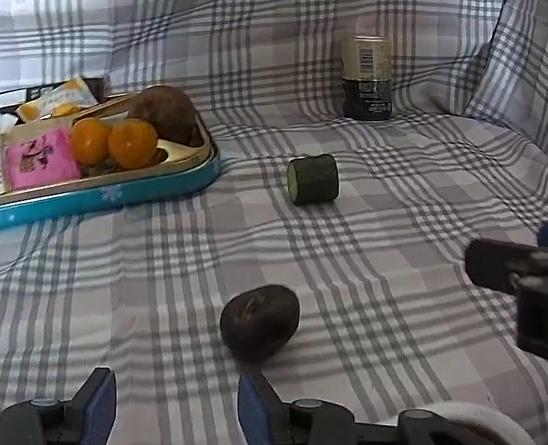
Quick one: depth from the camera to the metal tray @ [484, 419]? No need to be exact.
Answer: About 8 inches
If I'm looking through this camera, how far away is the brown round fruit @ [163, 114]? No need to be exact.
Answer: About 16 inches
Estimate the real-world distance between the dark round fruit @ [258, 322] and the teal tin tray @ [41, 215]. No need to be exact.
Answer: About 8 inches
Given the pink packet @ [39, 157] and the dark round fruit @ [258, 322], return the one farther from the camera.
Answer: The pink packet
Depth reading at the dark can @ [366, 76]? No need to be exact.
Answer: About 21 inches
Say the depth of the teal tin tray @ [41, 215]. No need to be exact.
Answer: About 14 inches
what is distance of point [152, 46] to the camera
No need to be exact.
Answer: About 21 inches
